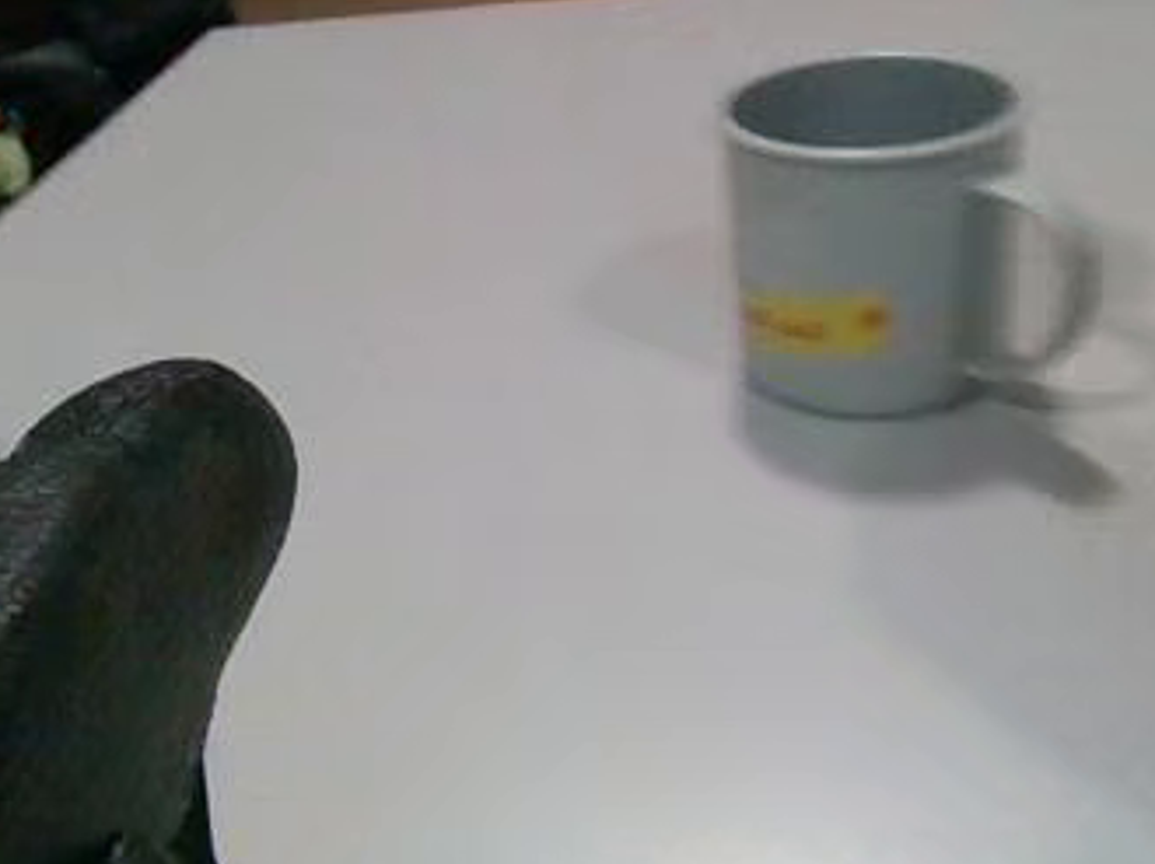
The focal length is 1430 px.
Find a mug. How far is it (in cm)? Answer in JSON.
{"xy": [880, 236], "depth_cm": 34.8}
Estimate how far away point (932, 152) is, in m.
0.337
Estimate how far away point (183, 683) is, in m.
0.082
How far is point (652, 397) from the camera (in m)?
0.402
